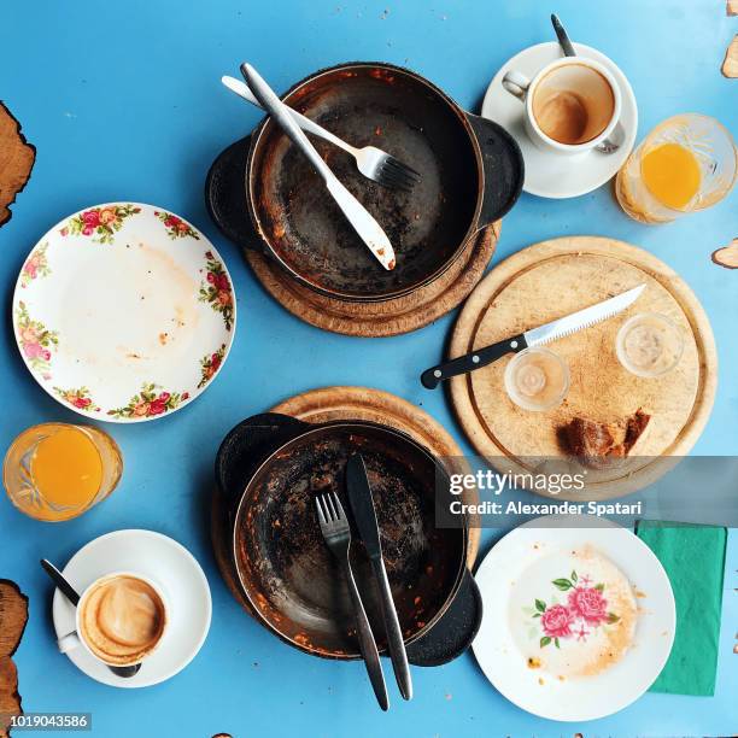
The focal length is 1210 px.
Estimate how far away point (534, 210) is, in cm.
106.2
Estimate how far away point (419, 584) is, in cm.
100.4
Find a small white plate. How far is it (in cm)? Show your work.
Location: (124, 311)
Opposite edges: (13, 306), (235, 316)
Size in the image = √((235 − 13)² + (316 − 306)²) = 222 px
True size ≈ 18.9 cm
Depth = focal length × true size ÷ size in the image = 1210 × 18.9 ÷ 222 = 103.0 cm
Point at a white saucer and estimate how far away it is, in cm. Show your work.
Location: (586, 644)
Opposite edges: (560, 521), (584, 719)
Size in the image = √((584 − 560)² + (719 − 521)²) = 199 px
True size ≈ 17.4 cm
Depth = focal length × true size ÷ size in the image = 1210 × 17.4 ÷ 199 = 105.8 cm
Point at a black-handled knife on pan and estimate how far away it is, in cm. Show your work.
Location: (378, 567)
Opposite edges: (351, 456), (409, 697)
Size in the image = √((409 − 351)² + (697 − 456)²) = 248 px
True size ≈ 20.2 cm
Depth = focal length × true size ÷ size in the image = 1210 × 20.2 ÷ 248 = 98.6 cm
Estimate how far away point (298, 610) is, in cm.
101.1
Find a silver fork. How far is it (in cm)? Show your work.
Location: (341, 552)
Opposite edges: (324, 495), (385, 709)
Size in the image = √((385 − 324)² + (709 − 495)²) = 223 px
True size ≈ 18.4 cm
Depth = focal length × true size ÷ size in the image = 1210 × 18.4 ÷ 223 = 99.8 cm
